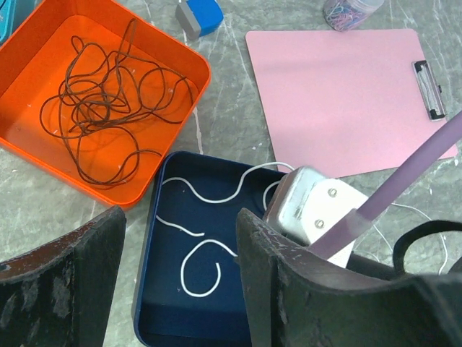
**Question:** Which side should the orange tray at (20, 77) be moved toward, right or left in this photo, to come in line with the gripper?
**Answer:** Right

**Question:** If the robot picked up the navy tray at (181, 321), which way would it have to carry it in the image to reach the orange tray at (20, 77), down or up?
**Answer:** Up

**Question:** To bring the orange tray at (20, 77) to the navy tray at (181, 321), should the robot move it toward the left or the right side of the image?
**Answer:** Right

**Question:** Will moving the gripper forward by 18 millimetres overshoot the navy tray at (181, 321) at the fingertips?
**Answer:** Yes

